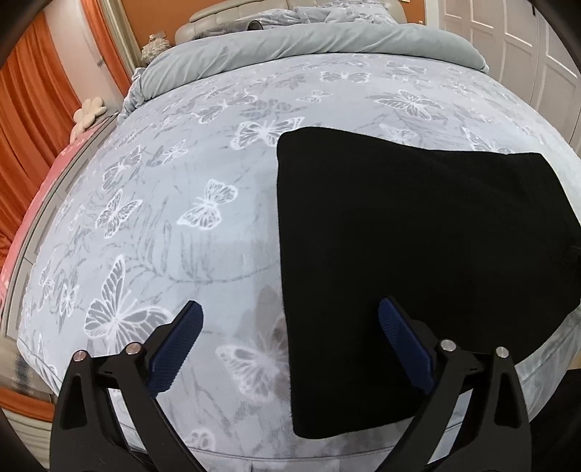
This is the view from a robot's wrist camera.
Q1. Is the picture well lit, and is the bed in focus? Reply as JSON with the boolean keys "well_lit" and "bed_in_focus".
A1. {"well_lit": true, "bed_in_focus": true}

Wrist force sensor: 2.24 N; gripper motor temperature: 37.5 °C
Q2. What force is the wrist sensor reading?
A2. 2.24 N

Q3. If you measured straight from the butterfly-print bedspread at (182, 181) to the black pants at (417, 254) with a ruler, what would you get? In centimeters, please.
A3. 29.4 centimetres

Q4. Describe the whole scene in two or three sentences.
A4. A dark piece of clothing lies spread out on a bed with a pale grey patterned cover. Two black robot grippers reach in from the bottom of the view. Orange curtains hang on the left, and white panelled doors stand at the upper right.

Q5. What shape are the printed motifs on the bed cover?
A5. They are shaped like butterflies with open wings.

